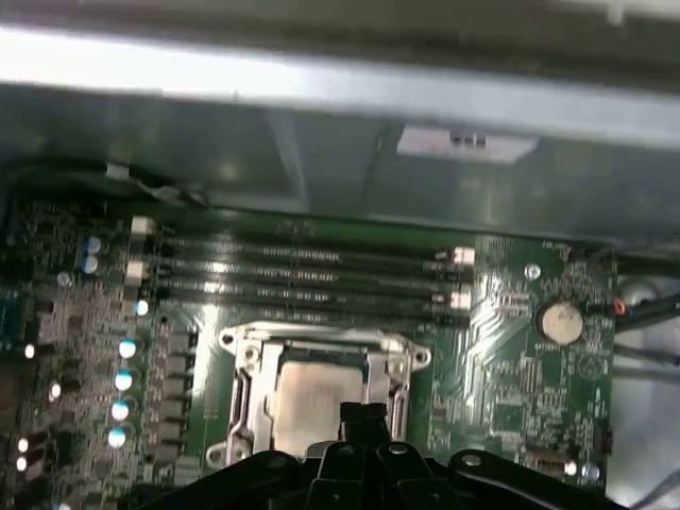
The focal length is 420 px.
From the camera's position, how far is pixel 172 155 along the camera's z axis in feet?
0.456

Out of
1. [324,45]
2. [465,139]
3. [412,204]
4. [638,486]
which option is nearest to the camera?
[324,45]

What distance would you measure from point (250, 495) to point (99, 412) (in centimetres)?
14.1

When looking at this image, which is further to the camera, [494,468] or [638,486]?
[638,486]

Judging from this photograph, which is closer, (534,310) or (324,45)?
(324,45)

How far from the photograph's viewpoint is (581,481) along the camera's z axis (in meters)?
0.203

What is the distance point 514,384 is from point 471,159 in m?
0.141

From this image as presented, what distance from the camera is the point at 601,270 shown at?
208mm

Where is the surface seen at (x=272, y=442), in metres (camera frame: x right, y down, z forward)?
(-0.030, 0.085, 0.195)

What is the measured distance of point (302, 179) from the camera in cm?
14.5

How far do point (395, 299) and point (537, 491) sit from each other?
0.116 m

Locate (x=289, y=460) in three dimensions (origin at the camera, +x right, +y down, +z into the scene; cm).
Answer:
(-1.2, 5.2, 10.9)

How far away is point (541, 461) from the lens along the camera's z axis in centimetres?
19.5

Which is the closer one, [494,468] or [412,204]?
[494,468]

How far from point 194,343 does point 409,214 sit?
0.118m

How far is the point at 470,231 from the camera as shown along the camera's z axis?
0.206 m

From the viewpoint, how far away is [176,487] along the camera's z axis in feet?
0.649

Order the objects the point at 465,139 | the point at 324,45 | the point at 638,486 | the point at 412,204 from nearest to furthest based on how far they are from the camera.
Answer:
the point at 324,45, the point at 465,139, the point at 412,204, the point at 638,486

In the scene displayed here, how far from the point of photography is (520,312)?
207 mm

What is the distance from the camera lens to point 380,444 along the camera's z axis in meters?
0.121

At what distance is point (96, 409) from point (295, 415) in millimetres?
96

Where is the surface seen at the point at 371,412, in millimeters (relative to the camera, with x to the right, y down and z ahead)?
(12, 52, 144)
